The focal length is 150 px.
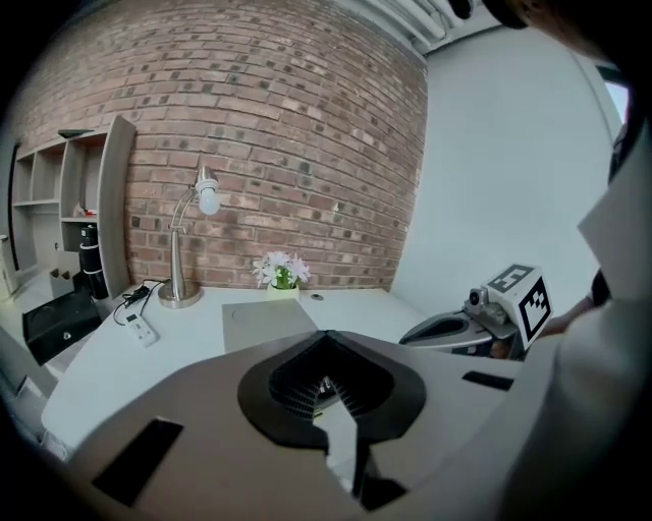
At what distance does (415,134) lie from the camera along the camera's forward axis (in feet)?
2.292

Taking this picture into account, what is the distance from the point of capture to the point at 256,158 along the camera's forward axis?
0.465 metres

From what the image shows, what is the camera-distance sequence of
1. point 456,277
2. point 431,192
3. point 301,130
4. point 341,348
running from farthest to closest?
1. point 431,192
2. point 456,277
3. point 301,130
4. point 341,348

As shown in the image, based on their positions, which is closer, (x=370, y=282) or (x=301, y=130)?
(x=301, y=130)

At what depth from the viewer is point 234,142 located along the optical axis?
41.7 cm

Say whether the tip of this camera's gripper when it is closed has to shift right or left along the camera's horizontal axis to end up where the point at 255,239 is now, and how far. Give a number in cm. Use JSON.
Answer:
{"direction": "left", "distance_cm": 26.7}

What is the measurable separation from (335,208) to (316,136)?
30.6 cm

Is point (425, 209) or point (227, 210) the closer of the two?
point (227, 210)

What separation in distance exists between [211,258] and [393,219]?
2.945 feet

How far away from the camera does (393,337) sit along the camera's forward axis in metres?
0.487

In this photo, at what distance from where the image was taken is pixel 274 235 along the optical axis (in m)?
0.582

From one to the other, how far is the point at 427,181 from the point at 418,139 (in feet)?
0.904

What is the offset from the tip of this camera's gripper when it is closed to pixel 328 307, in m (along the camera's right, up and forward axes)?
(0.013, -0.148, 0.498)

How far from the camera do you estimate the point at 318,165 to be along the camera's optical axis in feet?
1.839

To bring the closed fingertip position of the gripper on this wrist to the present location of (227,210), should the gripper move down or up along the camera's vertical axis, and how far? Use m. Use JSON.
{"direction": "up", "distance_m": 0.225}

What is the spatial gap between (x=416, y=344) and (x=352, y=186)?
0.658m

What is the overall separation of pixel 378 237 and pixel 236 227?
67.7cm

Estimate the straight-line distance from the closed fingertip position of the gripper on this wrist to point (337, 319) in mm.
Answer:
470

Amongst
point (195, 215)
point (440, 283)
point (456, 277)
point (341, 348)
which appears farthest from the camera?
point (440, 283)

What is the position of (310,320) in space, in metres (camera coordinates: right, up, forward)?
(-0.038, -0.181, 0.431)

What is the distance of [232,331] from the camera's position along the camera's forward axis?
0.314 meters

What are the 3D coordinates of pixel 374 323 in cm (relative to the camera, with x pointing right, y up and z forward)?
(19.9, -25.3, 55.8)

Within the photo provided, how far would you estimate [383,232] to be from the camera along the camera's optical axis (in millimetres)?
805

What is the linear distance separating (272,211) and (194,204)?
0.287 m

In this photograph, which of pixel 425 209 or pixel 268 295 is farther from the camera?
pixel 425 209

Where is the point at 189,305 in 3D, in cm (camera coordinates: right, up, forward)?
(-43.1, -15.4, 39.6)

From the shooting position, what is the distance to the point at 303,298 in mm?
631
